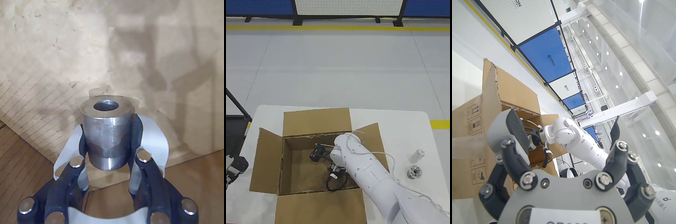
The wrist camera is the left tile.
The camera is separated from the grey metal cylinder located at <106, 134> by 9.4 cm.
Based on the photo, the length of the grey metal cylinder located at <106, 134> is estimated at 5.9 cm.
The width of the grey metal cylinder located at <106, 134> is 3.4 cm.
